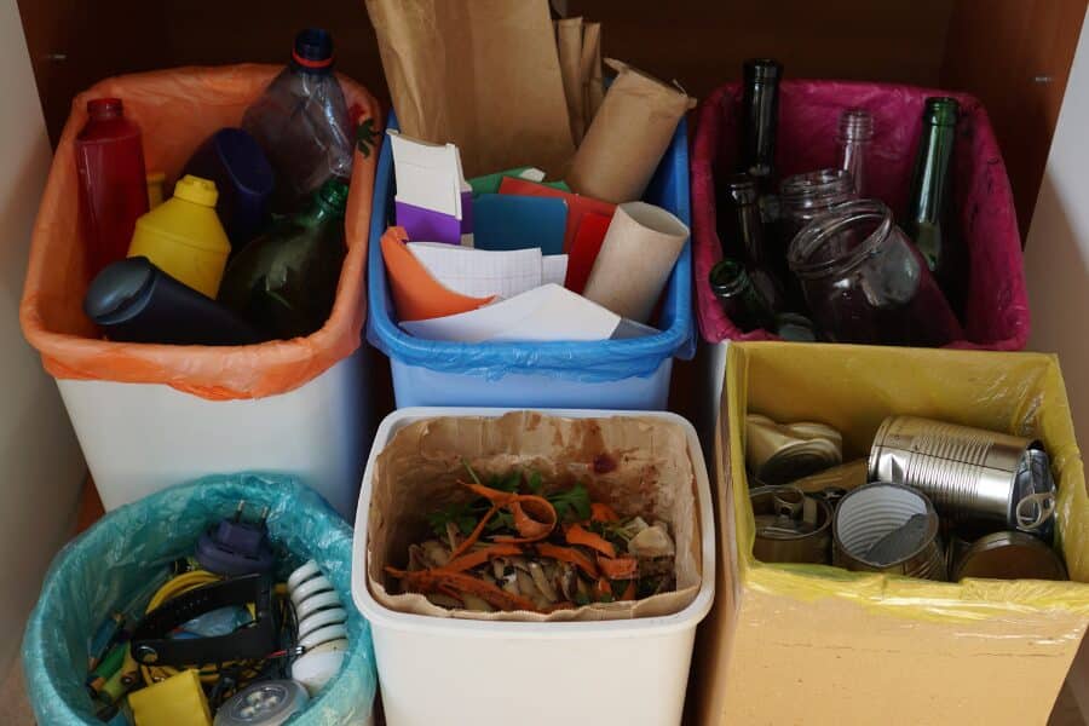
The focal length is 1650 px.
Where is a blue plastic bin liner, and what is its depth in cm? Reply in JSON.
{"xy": [543, 353], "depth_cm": 118.7}
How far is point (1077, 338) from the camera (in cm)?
125.6
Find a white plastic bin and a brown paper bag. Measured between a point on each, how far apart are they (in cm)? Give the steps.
White plastic bin: at (224, 433), depth ≈ 124.2 cm
Brown paper bag: at (563, 462), depth ≈ 123.7 cm
Difference across the image ≈ 25.6 cm
Depth difference = 124.2 - 123.7 = 0.5 cm
Total distance = sqrt(difference across the image^2 + depth difference^2) = sqrt(25.6^2 + 0.5^2) = 25.6 cm
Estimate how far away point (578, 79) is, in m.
1.384
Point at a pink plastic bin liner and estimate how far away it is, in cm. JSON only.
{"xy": [886, 183], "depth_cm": 141.3}
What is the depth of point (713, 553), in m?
1.130
